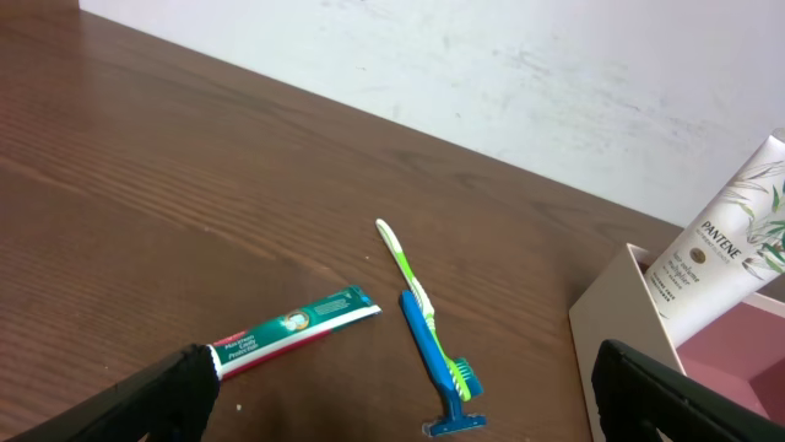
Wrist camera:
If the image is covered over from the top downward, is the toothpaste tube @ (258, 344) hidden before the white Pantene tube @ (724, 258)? No
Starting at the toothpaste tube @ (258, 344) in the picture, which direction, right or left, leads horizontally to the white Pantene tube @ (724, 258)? Right
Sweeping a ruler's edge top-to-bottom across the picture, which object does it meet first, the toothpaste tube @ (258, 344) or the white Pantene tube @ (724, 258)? The white Pantene tube
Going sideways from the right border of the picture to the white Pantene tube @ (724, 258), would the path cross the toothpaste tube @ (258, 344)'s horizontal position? No
